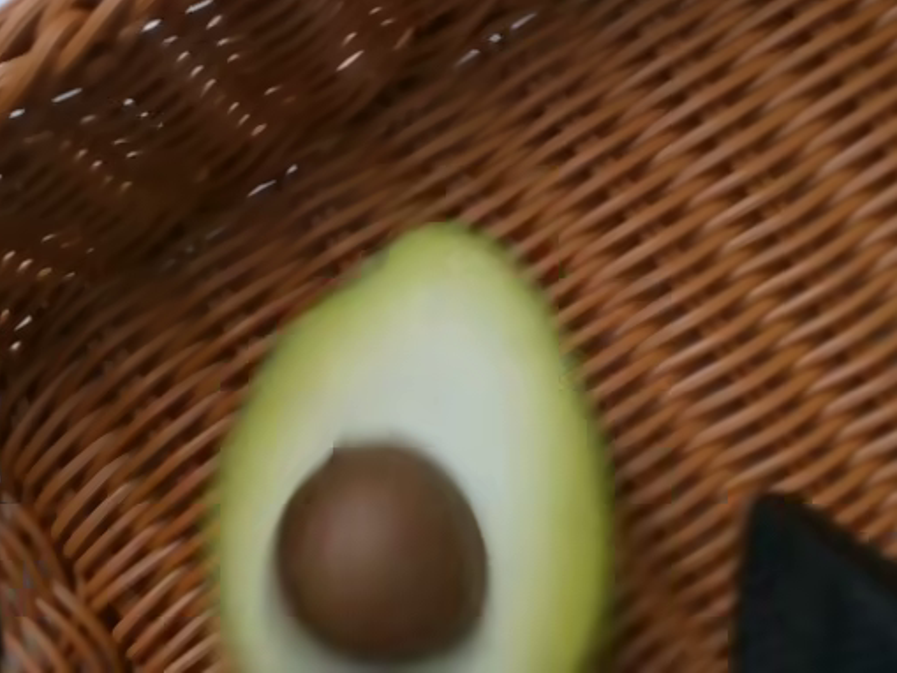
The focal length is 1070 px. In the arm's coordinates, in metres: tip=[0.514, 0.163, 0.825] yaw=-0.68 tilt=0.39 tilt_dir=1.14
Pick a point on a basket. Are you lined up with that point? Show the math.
Basket: pixel (601, 46)
Spot straight below the gripper: (373, 430)
Error right in the image ≈ 0.044 m
Error up in the image ≈ 0.069 m
Image right, in the arm's axes = (cos(yaw), sin(yaw)) = (cos(-0.68), sin(-0.68)) = (0.778, -0.629)
Image up, in the arm's axes = (-sin(yaw), cos(yaw)) = (0.629, 0.778)
Move = error right · image right + error up · image up = 0.044 · (0.778, -0.629) + 0.069 · (0.629, 0.778) = (0.078, 0.026) m
New position = tip + move = (0.514, 0.163) + (0.078, 0.026) = (0.592, 0.189) m
Length of the move = √(0.078² + 0.026²) = 0.082 m
Lined up (within 0.02 m)? 0.082 ≥ 0.02, so no
